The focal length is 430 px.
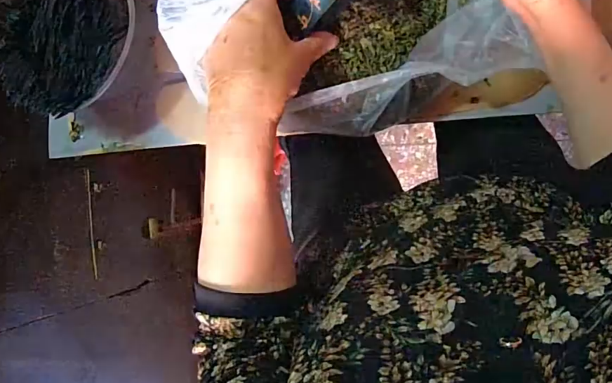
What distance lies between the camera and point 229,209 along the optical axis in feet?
0.99

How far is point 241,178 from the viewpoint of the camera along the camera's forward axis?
29.4cm

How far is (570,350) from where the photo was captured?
172 mm

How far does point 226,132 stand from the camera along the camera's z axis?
29.0cm

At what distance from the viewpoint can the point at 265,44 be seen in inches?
11.34

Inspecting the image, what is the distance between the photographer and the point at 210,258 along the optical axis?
0.32 m

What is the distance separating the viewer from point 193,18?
300 mm

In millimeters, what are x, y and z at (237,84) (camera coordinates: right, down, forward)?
(-48, -72, 287)

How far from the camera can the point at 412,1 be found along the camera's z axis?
0.38 m

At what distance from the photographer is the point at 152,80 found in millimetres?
483

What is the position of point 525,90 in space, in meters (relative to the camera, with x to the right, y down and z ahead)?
(0.228, -0.102, 0.397)

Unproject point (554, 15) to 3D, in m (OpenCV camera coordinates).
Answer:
(0.167, -0.117, 0.239)
